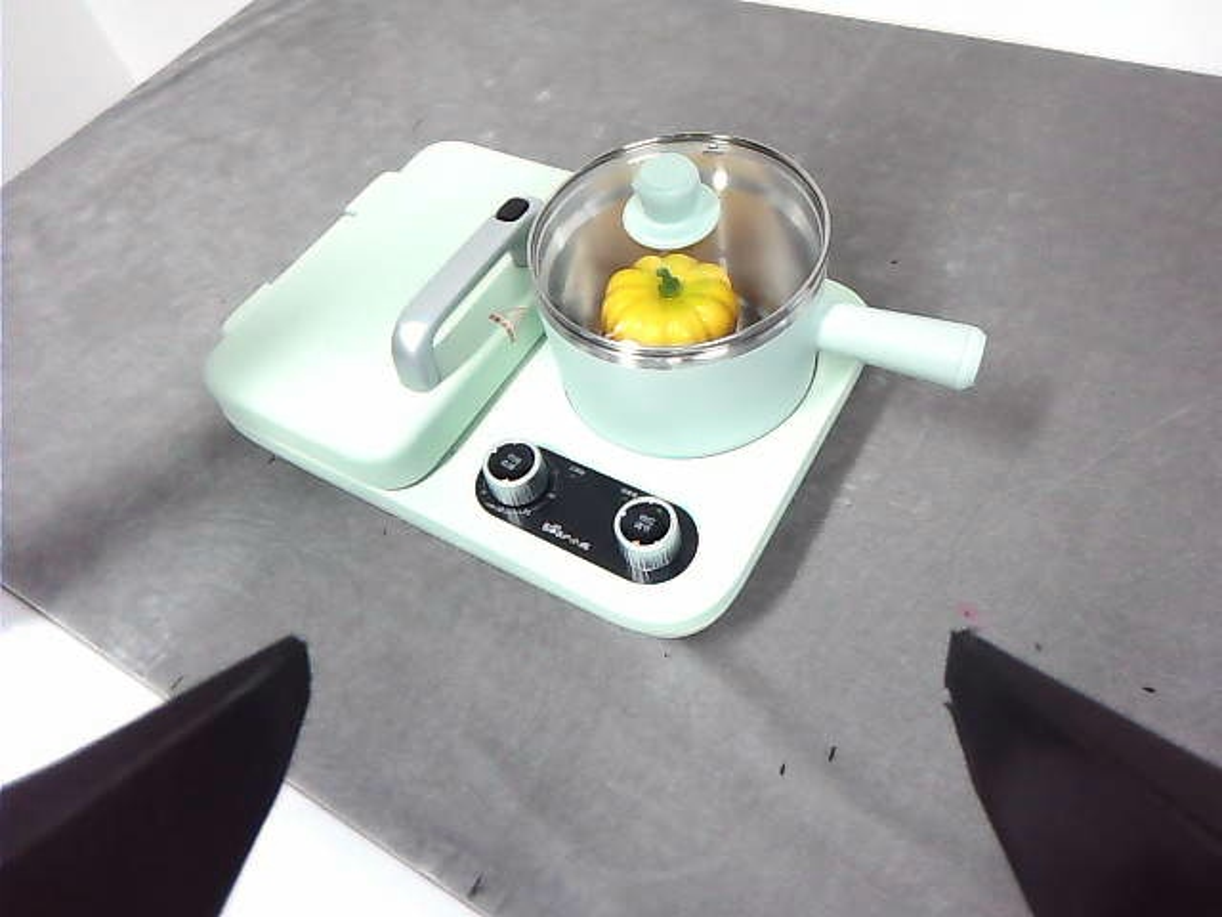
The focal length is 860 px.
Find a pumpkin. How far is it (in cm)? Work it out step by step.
Position in the image: (673, 300)
Edges: (604, 299), (736, 299)
Span in pixels = 736 − 604 = 132 px
Real span ≈ 7.5 cm
Distance = focal length × real span ÷ span in pixels = 860 × 7.5 ÷ 132 = 48.9 cm
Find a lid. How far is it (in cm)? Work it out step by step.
Position in the image: (715, 199)
Edges: (536, 275), (829, 222)
Span in pixels = √((829 − 536)² + (275 − 222)²) = 298 px
Real span ≈ 15.5 cm
Distance = focal length × real span ÷ span in pixels = 860 × 15.5 ÷ 298 = 44.7 cm
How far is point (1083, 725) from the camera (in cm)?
9.2
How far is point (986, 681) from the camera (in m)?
0.11
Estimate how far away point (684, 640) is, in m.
0.47
